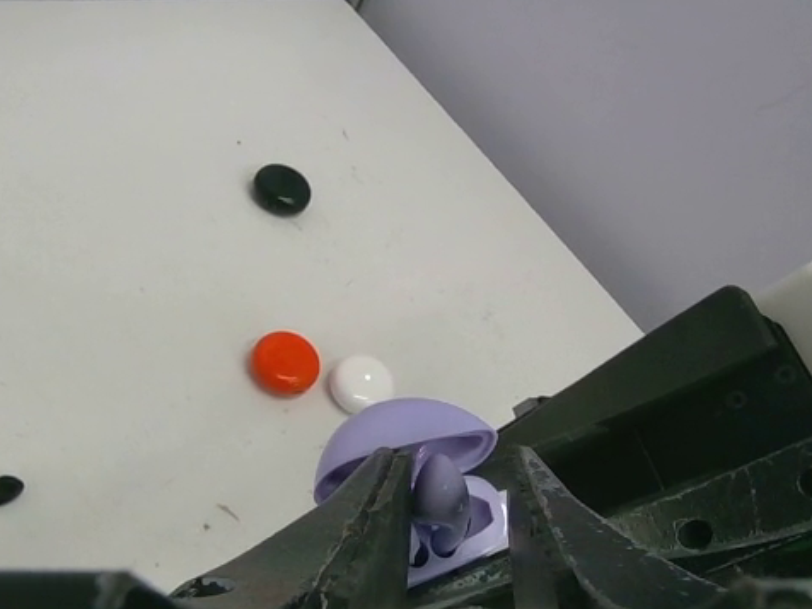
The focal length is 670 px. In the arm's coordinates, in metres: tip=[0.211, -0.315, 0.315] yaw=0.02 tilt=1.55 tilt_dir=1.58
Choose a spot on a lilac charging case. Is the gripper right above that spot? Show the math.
Lilac charging case: pixel (418, 425)
Spot straight below the gripper: (446, 470)
Gap right in the picture: about -0.008 m
Gap up in the picture: about 0.009 m
Picture right, in the arm's axes = (cos(yaw), sin(yaw)) = (cos(0.02), sin(0.02)) = (1.000, 0.020)
Picture up, in the arm's axes = (-sin(yaw), cos(yaw)) = (-0.020, 1.000)
Move = gap right * picture right + gap up * picture up = -0.008 * (1.000, 0.020) + 0.009 * (-0.020, 1.000) = (-0.008, 0.009) m
Target = tip + move = (0.211, -0.315) + (-0.008, 0.009) = (0.203, -0.306) m
Length of the move = sqrt((-0.008)^2 + 0.009^2) = 0.012 m
Lined up (within 0.02 m)? 0.012 < 0.02, so yes
